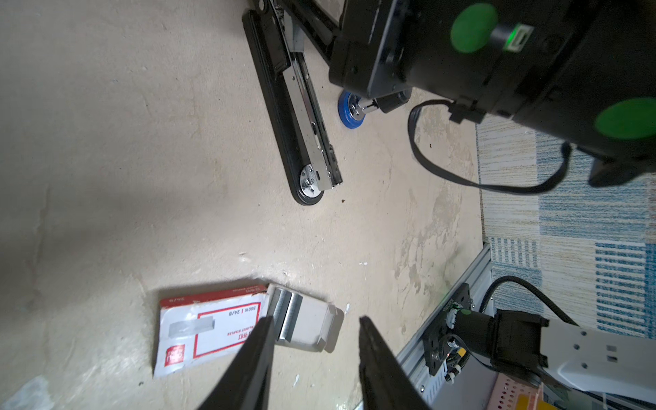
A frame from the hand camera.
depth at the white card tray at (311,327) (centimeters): 22.0
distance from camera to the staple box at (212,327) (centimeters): 14.8
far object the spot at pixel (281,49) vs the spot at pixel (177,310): spot at pixel (281,49)
